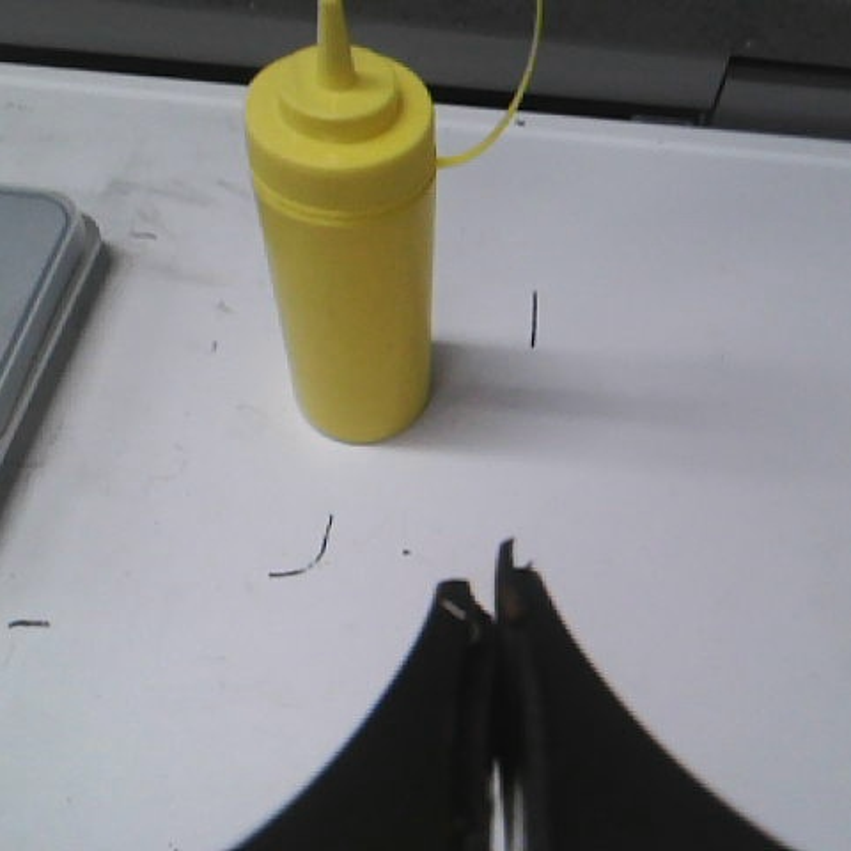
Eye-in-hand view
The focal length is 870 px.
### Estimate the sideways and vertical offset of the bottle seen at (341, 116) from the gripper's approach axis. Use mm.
The gripper should go 44 mm left and 60 mm up.

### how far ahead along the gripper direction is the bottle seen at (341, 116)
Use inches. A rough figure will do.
Approximately 7 in.

